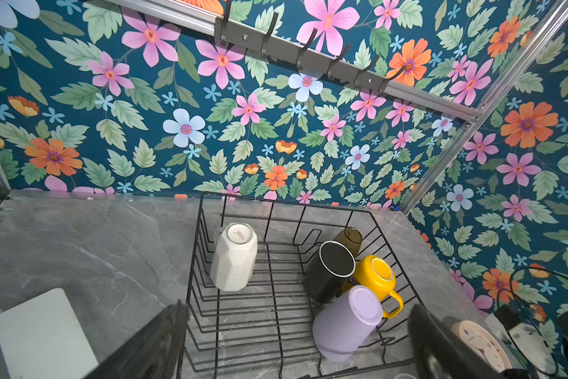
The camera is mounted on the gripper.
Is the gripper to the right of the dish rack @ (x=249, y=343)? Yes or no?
Yes.
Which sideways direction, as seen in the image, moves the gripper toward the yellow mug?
right
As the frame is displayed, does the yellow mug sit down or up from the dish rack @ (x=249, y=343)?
up
